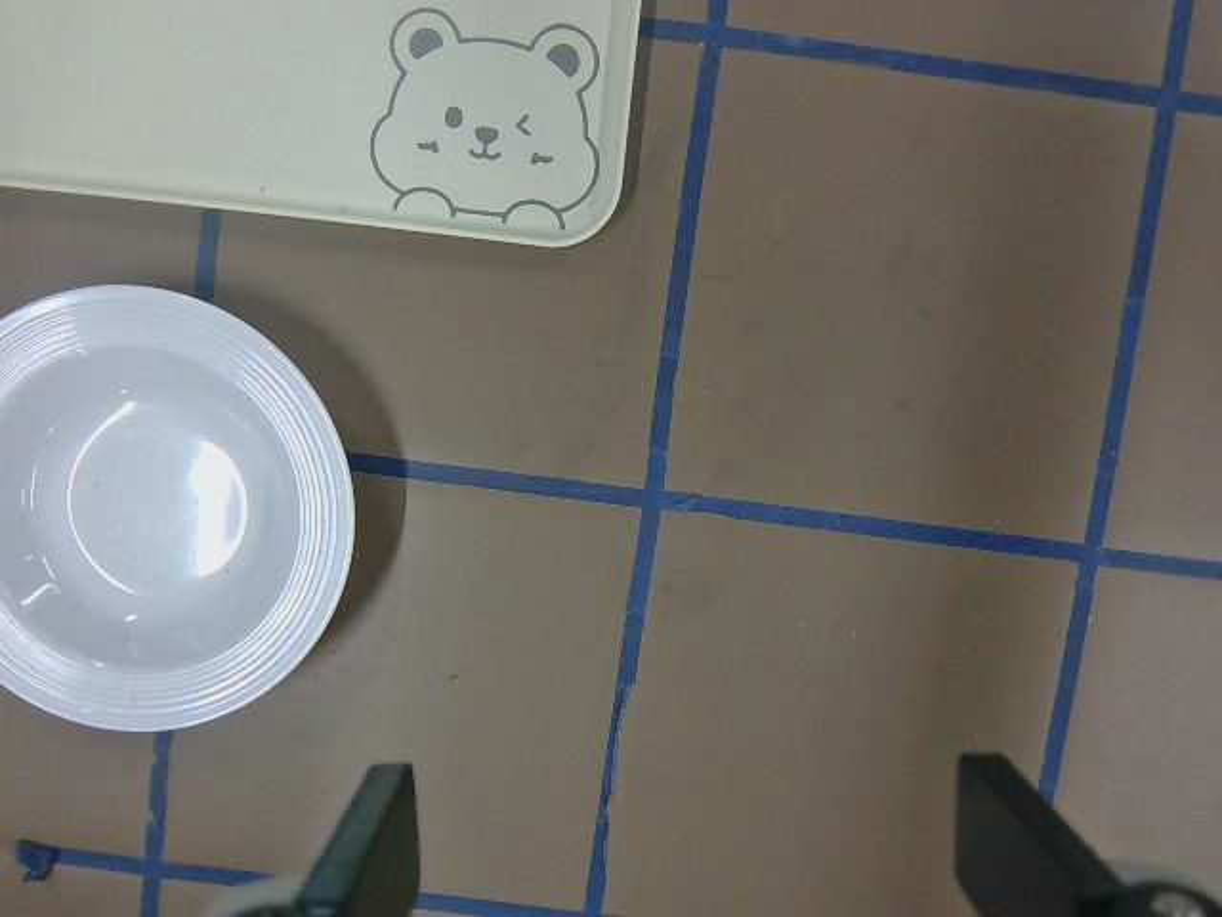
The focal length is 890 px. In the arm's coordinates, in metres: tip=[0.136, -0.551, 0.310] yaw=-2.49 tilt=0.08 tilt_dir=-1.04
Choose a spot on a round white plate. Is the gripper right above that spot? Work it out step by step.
Round white plate: at (176, 482)
Spot straight below the gripper: (634, 549)
Offset right in the picture ≈ -0.238 m
Offset up in the picture ≈ 0.042 m
Picture right, in the arm's axes = (cos(yaw), sin(yaw)) = (cos(-2.49), sin(-2.49)) = (-0.795, -0.606)
Picture up, in the arm's axes = (-sin(yaw), cos(yaw)) = (0.606, -0.795)
Move = offset right × picture right + offset up × picture up = -0.238 × (-0.795, -0.606) + 0.042 × (0.606, -0.795) = (0.215, 0.111) m
New position = tip + move = (0.136, -0.551) + (0.215, 0.111) = (0.351, -0.440) m
Distance to move = √(0.215² + 0.111²) = 0.242 m
Lined up (within 0.02 m)? 0.242 ≥ 0.02, so no
